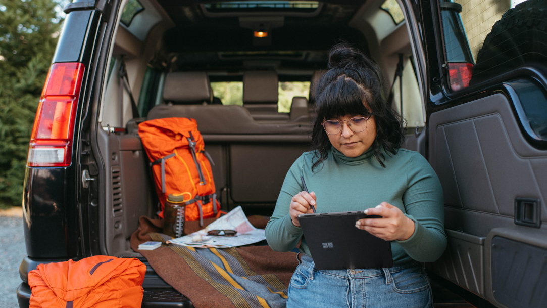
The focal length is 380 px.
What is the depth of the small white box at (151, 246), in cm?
180.4
